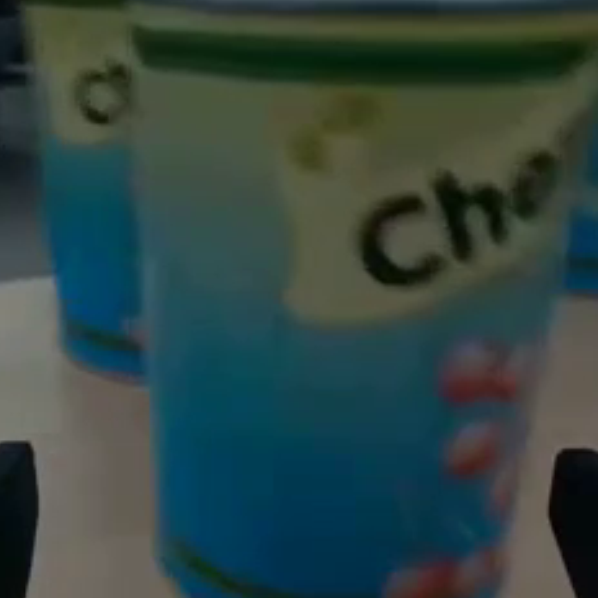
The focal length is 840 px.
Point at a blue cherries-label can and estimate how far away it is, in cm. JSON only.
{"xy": [375, 300], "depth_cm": 10.0}
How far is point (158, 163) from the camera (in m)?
0.105
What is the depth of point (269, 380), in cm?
10.9
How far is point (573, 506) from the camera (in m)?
0.103
